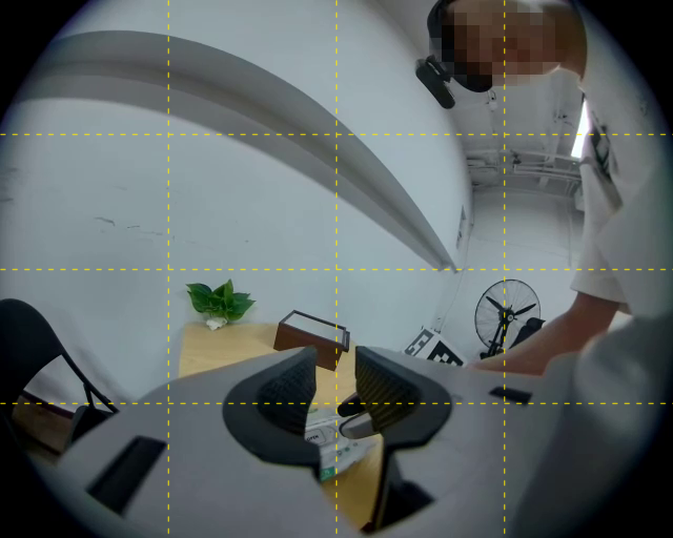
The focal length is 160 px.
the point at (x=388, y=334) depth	130.7 cm
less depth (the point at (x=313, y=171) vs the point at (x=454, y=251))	the point at (x=313, y=171)
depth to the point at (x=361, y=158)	57.7 cm
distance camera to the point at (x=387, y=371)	7.0 cm
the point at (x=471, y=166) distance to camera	185.8 cm
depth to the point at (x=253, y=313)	54.8 cm
